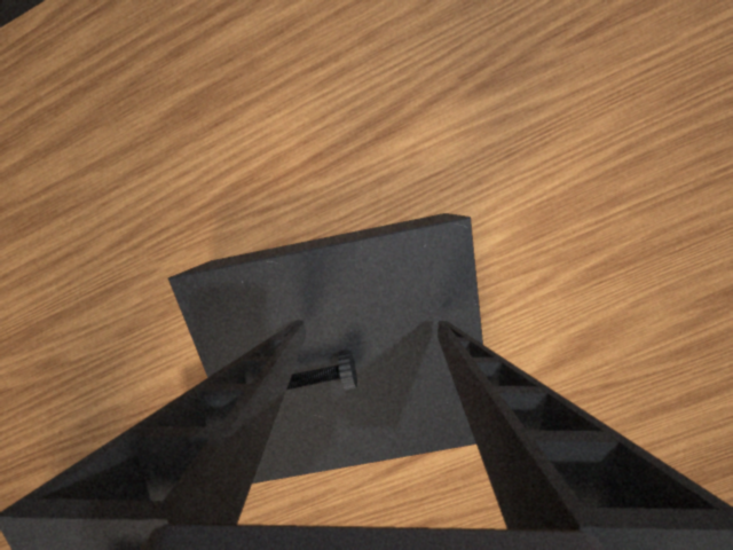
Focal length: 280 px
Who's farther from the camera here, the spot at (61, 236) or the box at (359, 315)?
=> That's the spot at (61, 236).
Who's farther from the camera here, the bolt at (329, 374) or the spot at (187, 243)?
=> That's the spot at (187, 243).
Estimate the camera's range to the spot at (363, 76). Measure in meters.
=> It's 0.162 meters away.
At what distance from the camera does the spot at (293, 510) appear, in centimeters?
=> Close to 24.7 centimeters.
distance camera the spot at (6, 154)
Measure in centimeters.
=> I'd say 16.8 centimeters.
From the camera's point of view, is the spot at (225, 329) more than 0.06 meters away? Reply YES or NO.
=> YES
